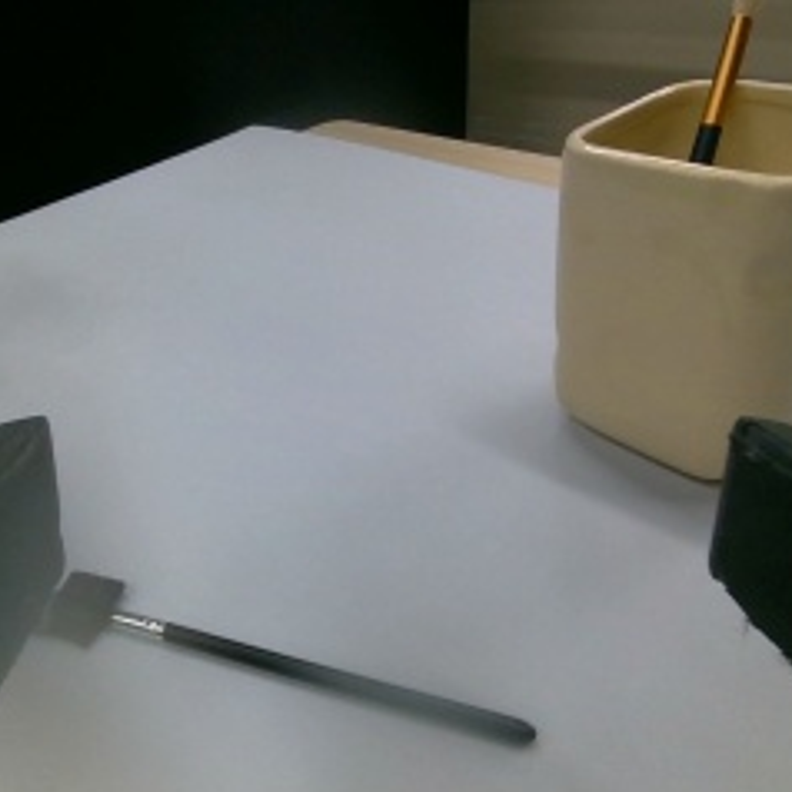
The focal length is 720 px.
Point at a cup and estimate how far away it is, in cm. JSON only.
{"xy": [733, 264], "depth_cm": 19.6}
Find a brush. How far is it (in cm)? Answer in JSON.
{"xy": [317, 663], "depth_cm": 21.5}
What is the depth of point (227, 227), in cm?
50.3
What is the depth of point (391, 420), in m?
0.303
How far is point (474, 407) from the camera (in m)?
0.301
